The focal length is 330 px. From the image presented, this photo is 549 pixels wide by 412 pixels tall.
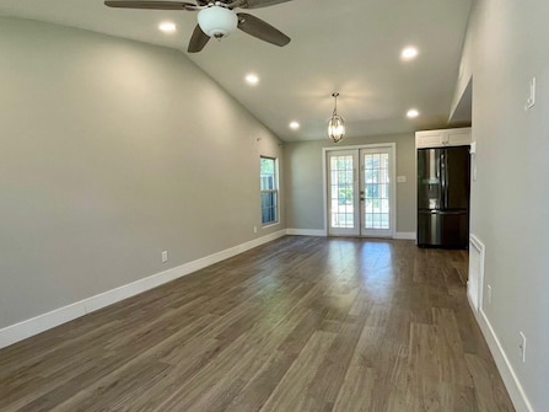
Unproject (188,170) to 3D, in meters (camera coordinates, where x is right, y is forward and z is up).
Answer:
(-1.17, 4.60, 0.49)

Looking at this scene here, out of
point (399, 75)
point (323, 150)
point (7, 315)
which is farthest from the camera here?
point (323, 150)

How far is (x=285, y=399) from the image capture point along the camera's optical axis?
1.84 metres

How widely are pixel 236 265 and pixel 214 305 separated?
167 centimetres

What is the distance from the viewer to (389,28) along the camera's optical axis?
3604 mm

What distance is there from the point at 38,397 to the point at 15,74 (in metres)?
2.43

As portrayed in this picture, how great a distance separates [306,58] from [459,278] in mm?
3424

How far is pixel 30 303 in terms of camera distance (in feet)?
9.37

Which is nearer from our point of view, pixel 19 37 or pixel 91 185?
pixel 19 37

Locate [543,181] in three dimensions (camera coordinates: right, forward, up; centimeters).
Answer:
(116, 136, 11)

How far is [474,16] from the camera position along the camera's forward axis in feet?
9.66

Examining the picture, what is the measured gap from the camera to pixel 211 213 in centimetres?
508

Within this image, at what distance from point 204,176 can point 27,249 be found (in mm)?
2455

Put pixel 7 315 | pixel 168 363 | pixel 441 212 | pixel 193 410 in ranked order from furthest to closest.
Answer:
pixel 441 212, pixel 7 315, pixel 168 363, pixel 193 410

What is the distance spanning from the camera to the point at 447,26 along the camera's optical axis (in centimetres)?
352

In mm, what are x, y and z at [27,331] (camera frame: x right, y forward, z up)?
(-2038, 2814, -1041)

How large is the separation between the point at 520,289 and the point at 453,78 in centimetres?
394

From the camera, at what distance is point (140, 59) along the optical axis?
12.6ft

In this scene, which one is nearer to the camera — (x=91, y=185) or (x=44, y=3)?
(x=44, y=3)

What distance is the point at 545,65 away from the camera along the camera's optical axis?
1.33m

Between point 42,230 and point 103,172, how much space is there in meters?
0.80

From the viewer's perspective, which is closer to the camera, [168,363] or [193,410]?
[193,410]

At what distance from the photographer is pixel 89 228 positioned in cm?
332
